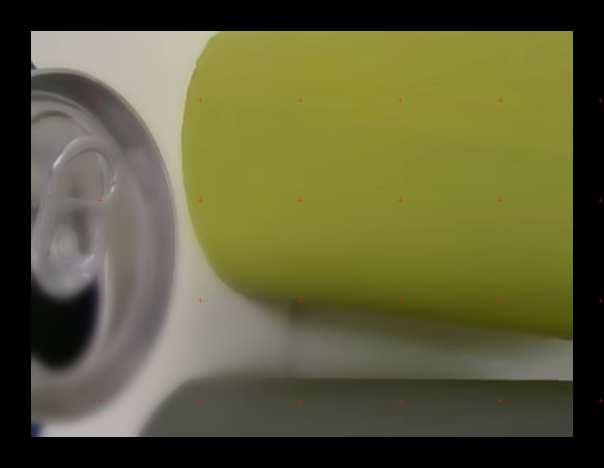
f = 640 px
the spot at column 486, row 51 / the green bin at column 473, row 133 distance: 0.032 m
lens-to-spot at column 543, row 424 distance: 0.228 m
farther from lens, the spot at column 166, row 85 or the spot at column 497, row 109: the spot at column 166, row 85
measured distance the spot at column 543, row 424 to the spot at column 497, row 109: 0.115 m
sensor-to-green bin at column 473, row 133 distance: 0.252 m
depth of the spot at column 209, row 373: 0.339 m
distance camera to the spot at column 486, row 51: 0.253 m
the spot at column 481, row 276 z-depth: 0.272 m
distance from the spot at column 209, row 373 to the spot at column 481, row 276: 0.152 m
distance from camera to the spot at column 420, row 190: 0.266 m
